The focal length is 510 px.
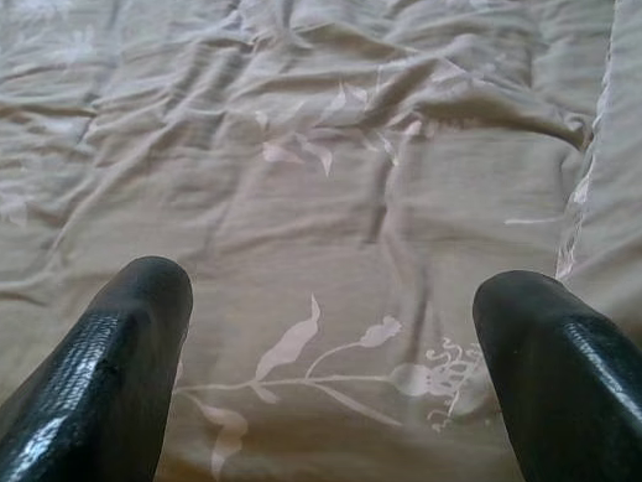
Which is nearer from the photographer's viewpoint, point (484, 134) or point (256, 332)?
point (256, 332)

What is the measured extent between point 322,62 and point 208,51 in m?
0.12

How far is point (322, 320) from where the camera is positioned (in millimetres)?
366

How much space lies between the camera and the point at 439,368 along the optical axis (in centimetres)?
34.2

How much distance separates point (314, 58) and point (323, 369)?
314 millimetres

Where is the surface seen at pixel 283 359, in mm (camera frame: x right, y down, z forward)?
(-28, 86, 353)

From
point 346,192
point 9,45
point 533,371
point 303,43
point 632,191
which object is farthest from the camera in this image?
point 9,45

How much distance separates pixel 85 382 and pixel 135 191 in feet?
1.35

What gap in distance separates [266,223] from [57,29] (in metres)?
0.39

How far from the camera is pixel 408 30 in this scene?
20.16 inches

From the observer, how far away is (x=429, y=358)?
346mm

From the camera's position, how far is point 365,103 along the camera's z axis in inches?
18.26

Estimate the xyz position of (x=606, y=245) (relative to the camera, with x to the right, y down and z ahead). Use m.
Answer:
(0.160, 0.003, 0.284)

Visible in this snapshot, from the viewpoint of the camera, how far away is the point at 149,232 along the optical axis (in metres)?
0.42

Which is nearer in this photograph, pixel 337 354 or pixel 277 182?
pixel 337 354

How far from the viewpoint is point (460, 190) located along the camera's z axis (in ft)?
1.35

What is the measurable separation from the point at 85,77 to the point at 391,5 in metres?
0.34

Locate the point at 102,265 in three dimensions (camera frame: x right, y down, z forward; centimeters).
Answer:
(-18.5, 2.1, 40.6)

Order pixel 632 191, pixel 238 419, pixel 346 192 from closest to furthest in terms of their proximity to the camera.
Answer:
pixel 632 191, pixel 238 419, pixel 346 192

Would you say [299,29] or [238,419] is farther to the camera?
[299,29]

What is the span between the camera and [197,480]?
0.34 metres

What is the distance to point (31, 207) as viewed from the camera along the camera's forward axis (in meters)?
0.44
